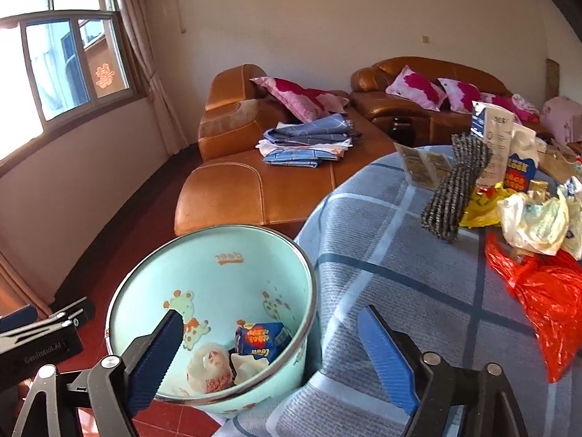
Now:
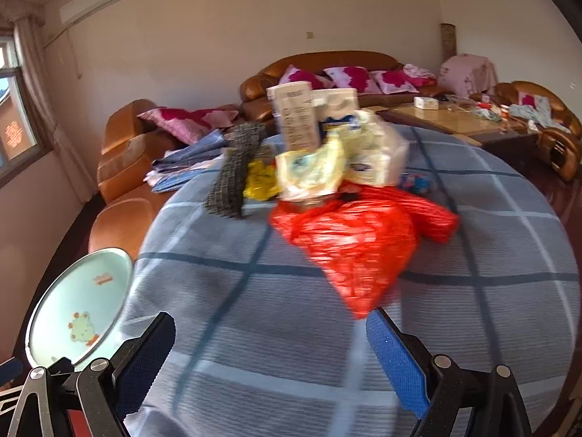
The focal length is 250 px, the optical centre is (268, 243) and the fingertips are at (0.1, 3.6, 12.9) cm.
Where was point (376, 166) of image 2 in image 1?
[578, 239]
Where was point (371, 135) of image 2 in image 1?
[579, 206]
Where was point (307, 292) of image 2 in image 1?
[521, 351]
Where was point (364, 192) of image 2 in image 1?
[562, 259]
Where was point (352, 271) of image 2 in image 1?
[559, 340]
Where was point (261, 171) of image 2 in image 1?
[473, 195]
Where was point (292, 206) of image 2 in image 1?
[502, 248]
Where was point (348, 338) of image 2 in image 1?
[545, 399]
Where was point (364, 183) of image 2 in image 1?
[566, 251]
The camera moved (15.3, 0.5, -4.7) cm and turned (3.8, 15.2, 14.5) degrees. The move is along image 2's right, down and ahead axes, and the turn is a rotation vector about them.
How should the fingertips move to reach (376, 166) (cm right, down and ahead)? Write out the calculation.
Match in image 1: (578, 239)
Lens distortion: too large to triangulate
Depth ≈ 20.8 cm
Right of the camera ≈ 10.0 cm
Down from the camera ≈ -7.2 cm
From the fingertips = (right, down, depth) - fingertips = (10.0, -7.2, 20.8) - (0.1, 3.6, 12.9) = (9.9, -10.8, 7.9) cm
Is that point where the fingertips would close? no
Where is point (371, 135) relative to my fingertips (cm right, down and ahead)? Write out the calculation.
Match in image 1: (579, 206)
Lens distortion: too large to triangulate
Depth ≈ 21.1 cm
Right of the camera ≈ 10.0 cm
Down from the camera ≈ -10.5 cm
From the fingertips = (right, down, depth) - fingertips = (10.0, -10.5, 21.1) - (0.1, 3.6, 12.9) = (9.9, -14.1, 8.2) cm
Is that point where the fingertips would close? no
